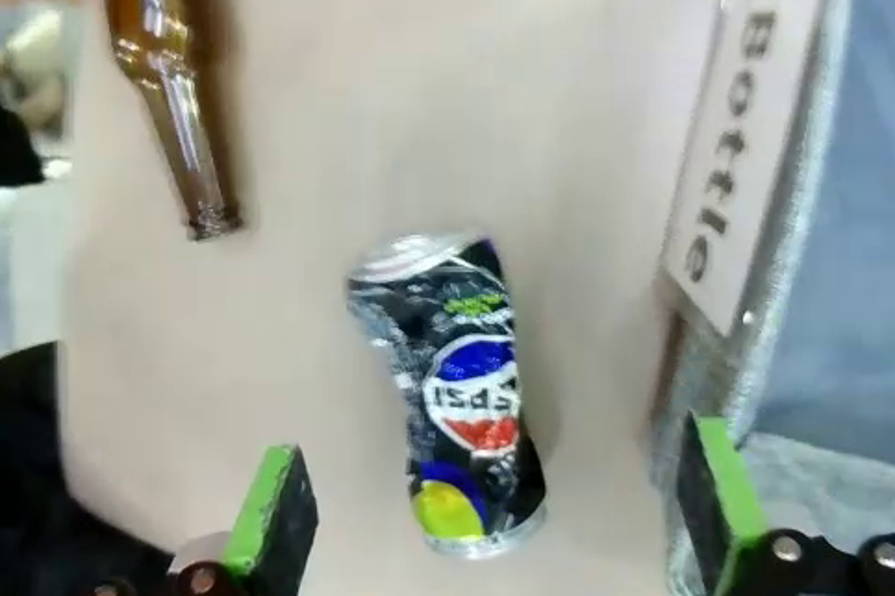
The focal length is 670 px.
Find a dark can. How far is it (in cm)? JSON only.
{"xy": [454, 384], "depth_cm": 24.9}
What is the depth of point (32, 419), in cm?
44.3
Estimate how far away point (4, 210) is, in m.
1.648
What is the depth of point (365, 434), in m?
0.315
